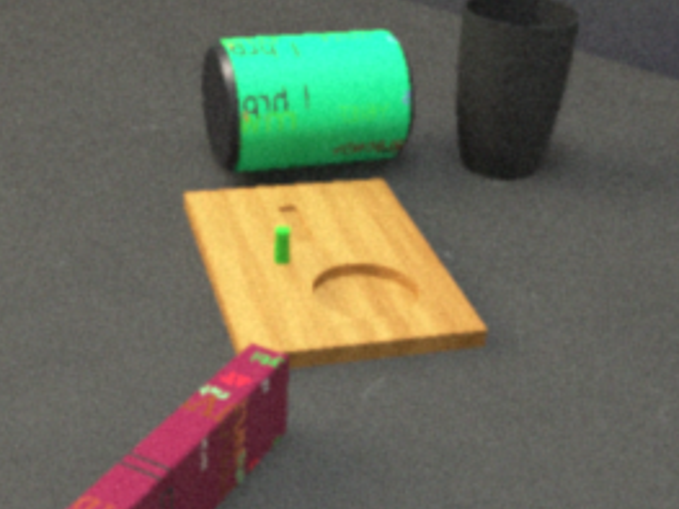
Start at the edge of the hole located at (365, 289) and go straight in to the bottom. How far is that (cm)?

0.7 cm

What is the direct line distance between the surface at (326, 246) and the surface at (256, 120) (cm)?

9.4 cm

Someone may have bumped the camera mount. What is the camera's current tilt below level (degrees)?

29 deg

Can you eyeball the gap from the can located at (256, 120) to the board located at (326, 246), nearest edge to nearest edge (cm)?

2.0 cm

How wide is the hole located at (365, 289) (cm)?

5.2 cm

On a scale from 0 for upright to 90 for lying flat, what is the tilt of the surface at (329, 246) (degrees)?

90 deg

